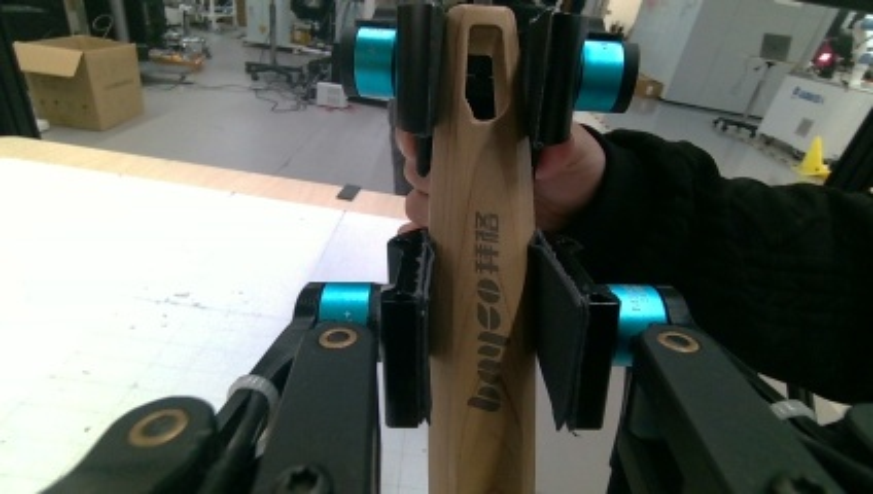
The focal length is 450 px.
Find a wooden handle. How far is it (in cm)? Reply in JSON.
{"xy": [480, 169], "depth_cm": 8.4}
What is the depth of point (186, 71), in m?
3.490
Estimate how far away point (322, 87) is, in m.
3.246
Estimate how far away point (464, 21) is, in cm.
8.8
